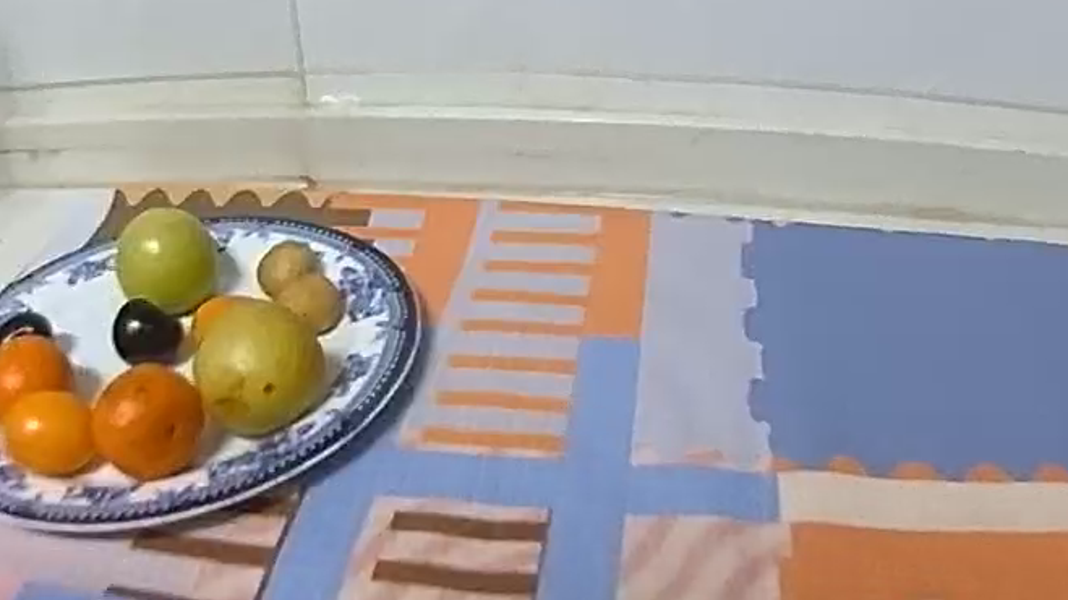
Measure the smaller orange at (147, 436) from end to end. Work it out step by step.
True size ≈ 4.0 cm
Endpoints: (147, 365), (147, 480)
Apparent size = 480 − 365 = 115 px
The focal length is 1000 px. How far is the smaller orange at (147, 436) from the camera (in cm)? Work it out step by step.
Depth = focal length × true size / apparent size = 1000 × 4.0 / 115 = 34.8 cm
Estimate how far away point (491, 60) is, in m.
0.51
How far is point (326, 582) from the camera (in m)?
0.31
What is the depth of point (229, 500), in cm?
31.9
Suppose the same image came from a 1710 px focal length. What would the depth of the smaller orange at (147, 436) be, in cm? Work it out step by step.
Depth = focal length × true size / apparent size = 1710 × 4.0 / 115 = 59.5 cm
